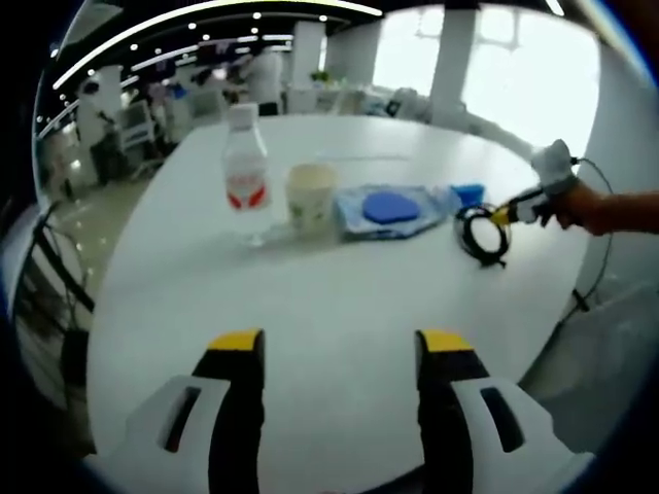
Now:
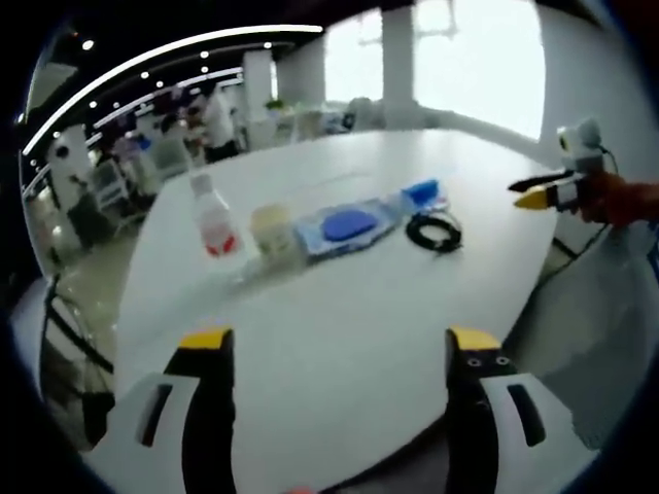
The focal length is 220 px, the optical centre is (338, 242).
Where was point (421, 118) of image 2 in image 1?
[465, 123]
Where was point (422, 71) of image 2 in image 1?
[475, 77]
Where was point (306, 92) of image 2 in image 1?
[353, 71]
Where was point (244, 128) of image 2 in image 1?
[284, 93]
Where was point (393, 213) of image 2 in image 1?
[440, 208]
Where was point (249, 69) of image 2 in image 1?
[300, 38]
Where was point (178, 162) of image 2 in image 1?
[213, 112]
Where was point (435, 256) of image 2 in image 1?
[479, 265]
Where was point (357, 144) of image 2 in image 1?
[405, 130]
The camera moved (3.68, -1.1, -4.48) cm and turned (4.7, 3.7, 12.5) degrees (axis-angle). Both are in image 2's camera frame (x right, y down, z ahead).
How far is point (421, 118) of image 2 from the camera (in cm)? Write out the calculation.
Match in image 1: (465, 123)
Lens distortion: too large to triangulate
Depth ≈ 156.9 cm
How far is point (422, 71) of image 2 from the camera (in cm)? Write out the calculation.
Match in image 1: (475, 77)
Lens distortion: too large to triangulate
Depth ≈ 204.4 cm
